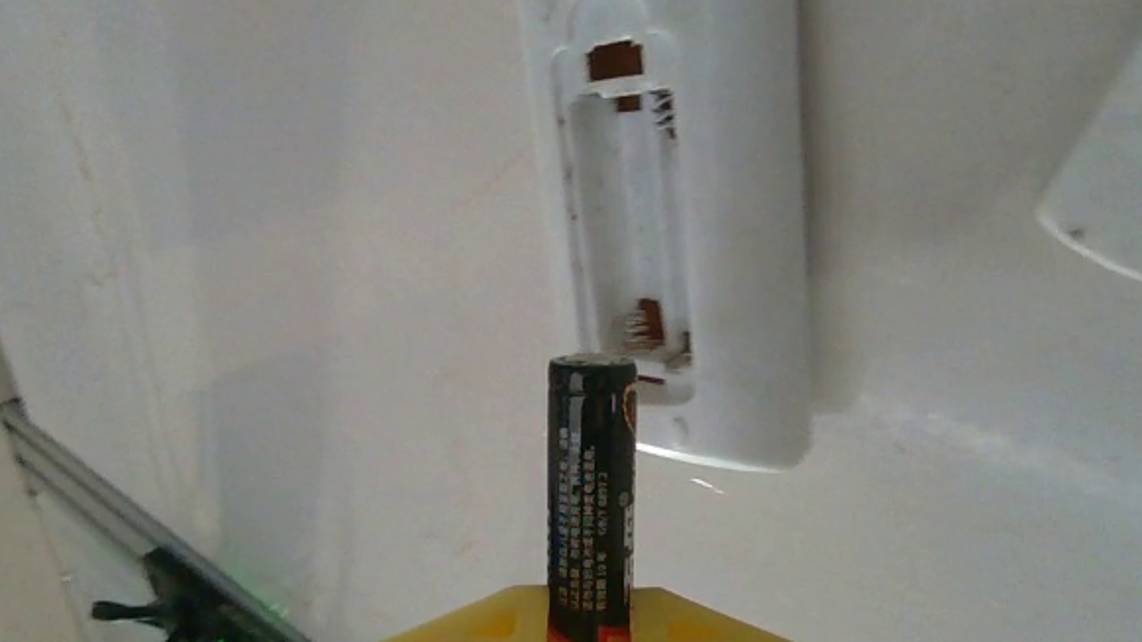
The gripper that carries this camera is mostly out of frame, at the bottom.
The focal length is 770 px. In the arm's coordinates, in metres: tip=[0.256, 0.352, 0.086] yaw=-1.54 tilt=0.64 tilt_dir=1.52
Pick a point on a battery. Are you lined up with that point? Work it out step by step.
Battery: at (593, 401)
Going straight down, the gripper lands at: (785, 433)
Error right in the picture: about -0.001 m
Error up in the picture: about 0.029 m
Picture right, in the arm's axes = (cos(yaw), sin(yaw)) = (cos(-1.54), sin(-1.54)) = (0.031, -1.000)
Picture up, in the arm's axes = (-sin(yaw), cos(yaw)) = (1.000, 0.031)
Move = error right * picture right + error up * picture up = -0.001 * (0.031, -1.000) + 0.029 * (1.000, 0.031) = (0.029, 0.002) m
Target = tip + move = (0.256, 0.352) + (0.029, 0.002) = (0.285, 0.354) m
Length of the move = sqrt(0.029^2 + 0.002^2) = 0.029 m
Lined up (within 0.02 m)? 0.029 >= 0.02, so no
